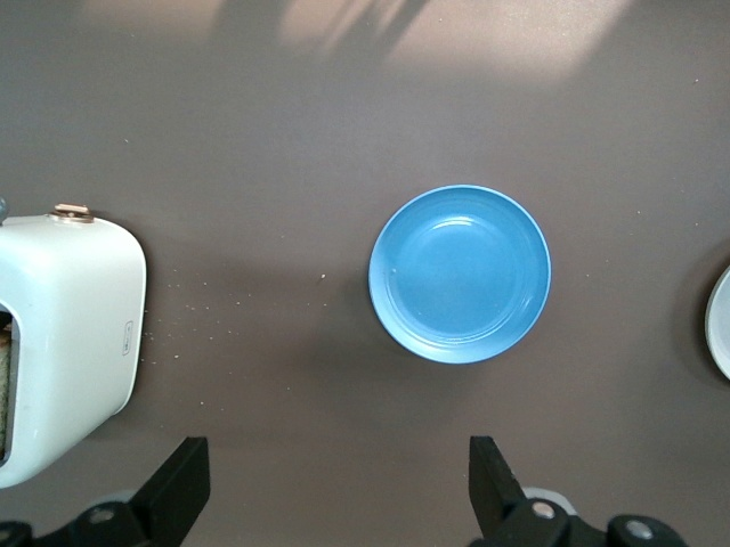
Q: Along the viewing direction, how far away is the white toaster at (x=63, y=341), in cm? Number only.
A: 36.2
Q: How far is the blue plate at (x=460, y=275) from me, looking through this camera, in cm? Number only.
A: 49.9
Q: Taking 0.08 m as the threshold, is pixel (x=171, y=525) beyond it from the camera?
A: yep
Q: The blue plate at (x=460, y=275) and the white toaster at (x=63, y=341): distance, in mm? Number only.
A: 385
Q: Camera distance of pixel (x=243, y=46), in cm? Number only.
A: 46.0
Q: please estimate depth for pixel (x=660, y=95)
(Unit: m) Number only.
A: 0.475
